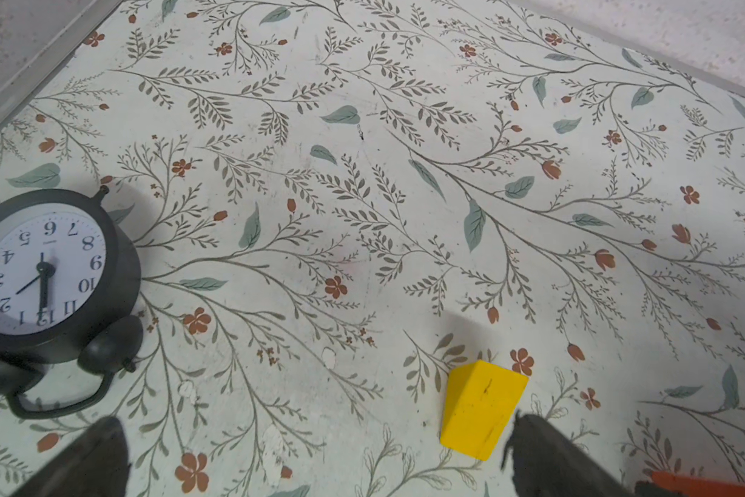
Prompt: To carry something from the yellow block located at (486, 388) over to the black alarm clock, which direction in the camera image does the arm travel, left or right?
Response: left

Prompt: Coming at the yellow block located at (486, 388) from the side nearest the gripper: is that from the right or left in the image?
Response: left

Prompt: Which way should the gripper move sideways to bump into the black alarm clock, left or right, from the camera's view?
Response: left

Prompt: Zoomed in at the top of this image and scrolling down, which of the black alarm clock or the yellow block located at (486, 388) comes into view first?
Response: the black alarm clock

